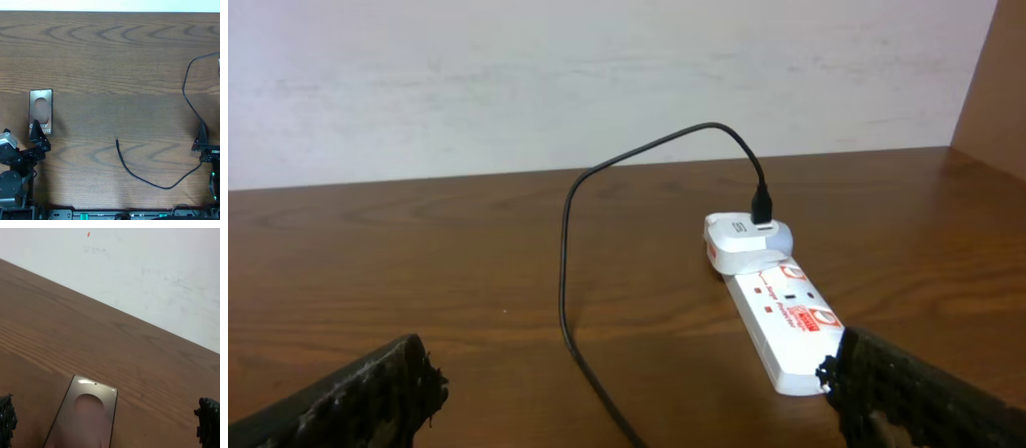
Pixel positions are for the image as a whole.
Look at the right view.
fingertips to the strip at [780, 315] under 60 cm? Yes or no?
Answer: Yes
